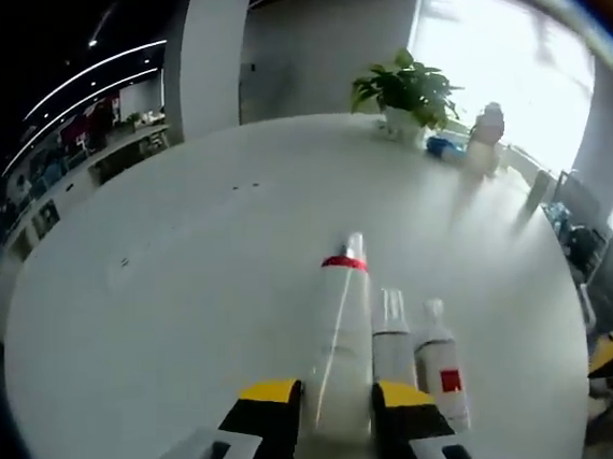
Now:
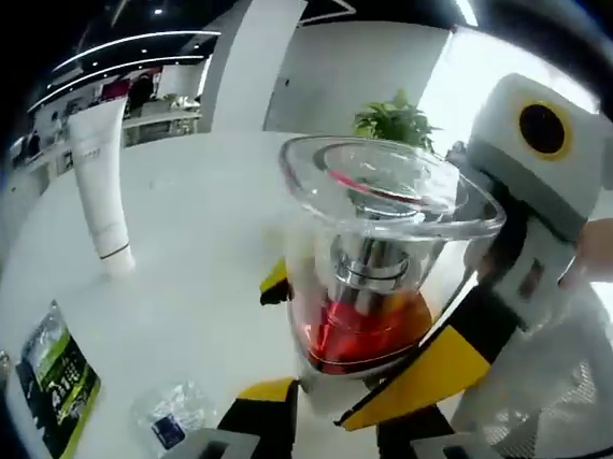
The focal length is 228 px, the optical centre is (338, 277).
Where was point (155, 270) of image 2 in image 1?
out of view
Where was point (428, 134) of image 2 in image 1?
[448, 96]
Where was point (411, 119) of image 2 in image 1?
[423, 80]
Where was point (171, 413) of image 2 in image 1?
out of view
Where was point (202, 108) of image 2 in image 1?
[168, 117]
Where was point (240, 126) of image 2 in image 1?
[214, 125]
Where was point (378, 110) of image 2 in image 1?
[381, 73]
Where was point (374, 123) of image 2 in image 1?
[381, 88]
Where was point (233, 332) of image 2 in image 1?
out of view
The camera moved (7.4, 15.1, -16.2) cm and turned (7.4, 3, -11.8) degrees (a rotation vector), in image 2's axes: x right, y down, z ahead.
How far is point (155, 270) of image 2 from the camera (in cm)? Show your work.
Same point in image 1: out of view, so can't triangulate
Depth by eye ≈ 19.2 cm
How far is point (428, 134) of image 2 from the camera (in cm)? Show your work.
Same point in image 1: (448, 96)
Lens distortion: too large to triangulate
Depth by eye ≈ 79.2 cm
